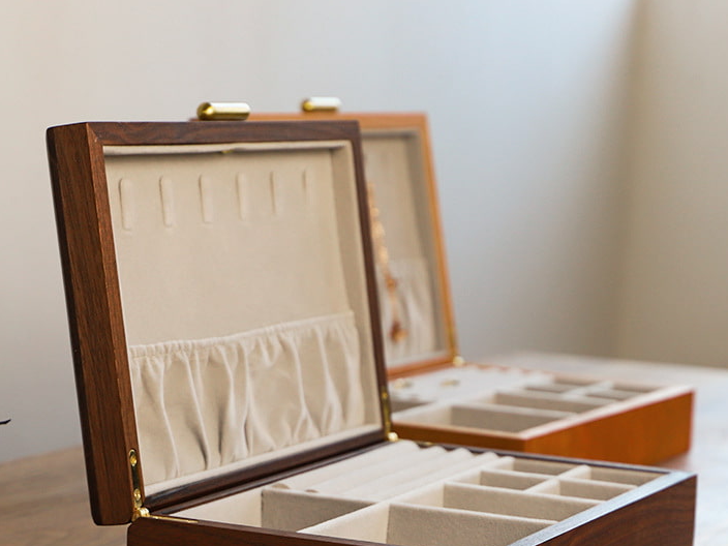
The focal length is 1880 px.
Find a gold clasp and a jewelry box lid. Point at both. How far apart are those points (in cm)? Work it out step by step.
Gold clasp: at (223, 111), depth ≈ 86.4 cm
Jewelry box lid: at (215, 303), depth ≈ 86.7 cm
Difference across the image ≈ 8.8 cm
Depth difference = 86.7 - 86.4 = 0.3 cm
Straight-line distance = √(difference across the image² + depth difference²) = √(8.8² + 0.3²) = 8.8 cm
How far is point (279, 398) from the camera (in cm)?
89.3
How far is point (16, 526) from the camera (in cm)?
89.3
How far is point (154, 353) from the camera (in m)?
0.82
